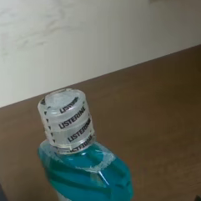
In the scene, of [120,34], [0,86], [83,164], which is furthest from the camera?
[120,34]

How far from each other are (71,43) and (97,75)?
3.95 inches

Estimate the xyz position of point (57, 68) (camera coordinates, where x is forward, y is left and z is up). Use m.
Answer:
(0.611, 0.098, 0.072)

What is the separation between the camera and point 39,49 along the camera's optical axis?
1.902 ft

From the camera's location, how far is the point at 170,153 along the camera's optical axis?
0.376 m

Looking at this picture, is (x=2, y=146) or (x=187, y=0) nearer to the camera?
(x=2, y=146)

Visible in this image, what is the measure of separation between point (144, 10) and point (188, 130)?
31.8 cm

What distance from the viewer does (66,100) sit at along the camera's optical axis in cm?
16.6

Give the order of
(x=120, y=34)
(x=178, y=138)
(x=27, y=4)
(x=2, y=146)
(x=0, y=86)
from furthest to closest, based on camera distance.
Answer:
(x=120, y=34) > (x=0, y=86) > (x=27, y=4) > (x=2, y=146) > (x=178, y=138)

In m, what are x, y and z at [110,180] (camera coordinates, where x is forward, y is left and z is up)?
(0.170, -0.006, -0.049)

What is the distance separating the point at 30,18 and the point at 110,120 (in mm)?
268

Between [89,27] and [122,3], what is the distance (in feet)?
0.273

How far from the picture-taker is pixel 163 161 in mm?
365

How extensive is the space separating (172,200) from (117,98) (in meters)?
0.260

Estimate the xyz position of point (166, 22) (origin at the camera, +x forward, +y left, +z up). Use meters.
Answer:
(0.657, -0.141, 0.171)

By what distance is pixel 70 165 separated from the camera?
0.171 m

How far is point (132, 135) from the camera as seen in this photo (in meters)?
0.425

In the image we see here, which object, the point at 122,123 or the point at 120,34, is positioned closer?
the point at 122,123

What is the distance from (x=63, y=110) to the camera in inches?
6.28

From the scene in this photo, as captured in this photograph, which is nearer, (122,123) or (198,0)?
(122,123)

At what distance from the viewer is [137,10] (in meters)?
0.621

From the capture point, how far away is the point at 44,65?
598mm

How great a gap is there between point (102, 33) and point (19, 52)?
0.185 metres
